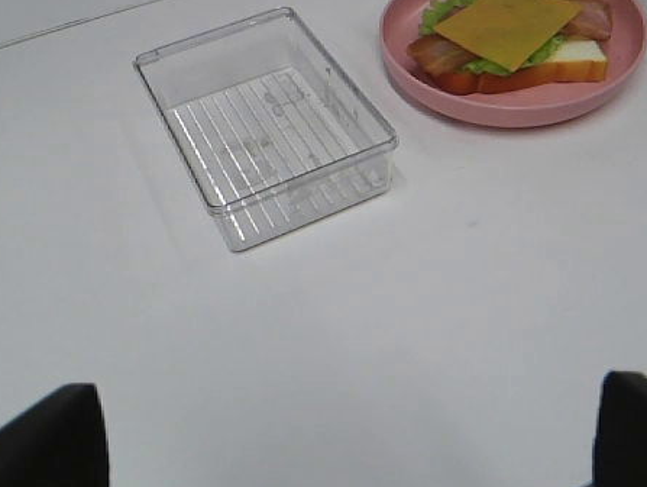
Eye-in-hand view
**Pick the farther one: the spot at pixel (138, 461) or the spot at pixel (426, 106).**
spot at pixel (426, 106)

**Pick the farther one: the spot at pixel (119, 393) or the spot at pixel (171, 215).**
spot at pixel (171, 215)

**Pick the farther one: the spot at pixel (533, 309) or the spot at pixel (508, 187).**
spot at pixel (508, 187)

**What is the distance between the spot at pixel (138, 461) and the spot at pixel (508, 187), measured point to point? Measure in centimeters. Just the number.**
29.4

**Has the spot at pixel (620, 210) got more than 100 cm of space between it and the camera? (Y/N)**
N

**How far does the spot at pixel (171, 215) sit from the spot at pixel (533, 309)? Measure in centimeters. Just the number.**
25.3

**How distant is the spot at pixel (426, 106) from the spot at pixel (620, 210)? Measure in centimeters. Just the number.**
16.9

